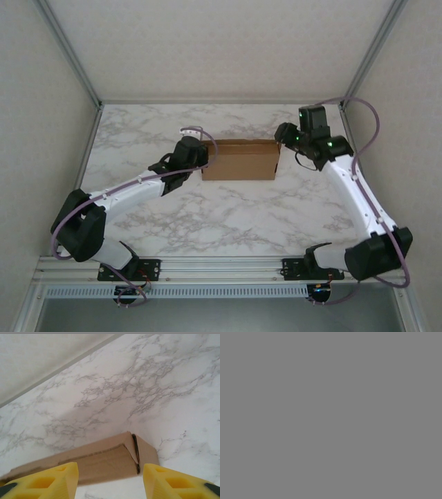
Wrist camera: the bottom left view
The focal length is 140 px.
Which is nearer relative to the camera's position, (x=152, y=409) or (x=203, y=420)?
(x=203, y=420)

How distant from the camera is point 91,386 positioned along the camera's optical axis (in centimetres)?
44.2

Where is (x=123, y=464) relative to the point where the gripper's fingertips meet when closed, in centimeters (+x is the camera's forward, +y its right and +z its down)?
(7.3, 1.7, 2.1)

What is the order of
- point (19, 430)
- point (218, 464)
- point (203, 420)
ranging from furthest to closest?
1. point (19, 430)
2. point (203, 420)
3. point (218, 464)

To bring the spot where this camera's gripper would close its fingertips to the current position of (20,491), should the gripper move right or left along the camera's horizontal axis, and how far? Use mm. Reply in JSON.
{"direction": "left", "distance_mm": 39}

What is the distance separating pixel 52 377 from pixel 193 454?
539mm

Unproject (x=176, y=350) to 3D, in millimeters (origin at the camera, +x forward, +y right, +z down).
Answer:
(345, 172, -174)

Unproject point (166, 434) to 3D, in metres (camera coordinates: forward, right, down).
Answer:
(0.312, 0.132, 0.039)

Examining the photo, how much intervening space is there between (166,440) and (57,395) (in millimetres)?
402

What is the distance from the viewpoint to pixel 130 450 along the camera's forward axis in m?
0.159

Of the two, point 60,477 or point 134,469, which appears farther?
point 134,469

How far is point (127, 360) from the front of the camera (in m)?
0.402

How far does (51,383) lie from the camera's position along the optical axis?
53.4 centimetres

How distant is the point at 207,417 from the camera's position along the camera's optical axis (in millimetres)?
285

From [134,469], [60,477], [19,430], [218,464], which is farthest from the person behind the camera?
[19,430]

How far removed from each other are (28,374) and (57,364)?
13.2 cm

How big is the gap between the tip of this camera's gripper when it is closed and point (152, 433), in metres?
0.255

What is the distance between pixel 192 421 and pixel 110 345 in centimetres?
34.2

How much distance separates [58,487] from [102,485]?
1.063ft

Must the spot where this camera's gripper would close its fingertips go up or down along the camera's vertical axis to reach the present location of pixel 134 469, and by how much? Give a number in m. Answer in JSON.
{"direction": "down", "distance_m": 0.028}

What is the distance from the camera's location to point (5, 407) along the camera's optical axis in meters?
0.648

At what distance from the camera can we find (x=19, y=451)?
0.528 metres

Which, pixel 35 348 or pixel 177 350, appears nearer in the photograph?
pixel 177 350

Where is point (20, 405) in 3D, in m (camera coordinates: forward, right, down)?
(0.595, -0.399, -0.052)

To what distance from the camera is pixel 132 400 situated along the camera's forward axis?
36.8cm

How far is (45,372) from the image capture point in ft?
1.844

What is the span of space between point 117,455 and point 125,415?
0.699 feet
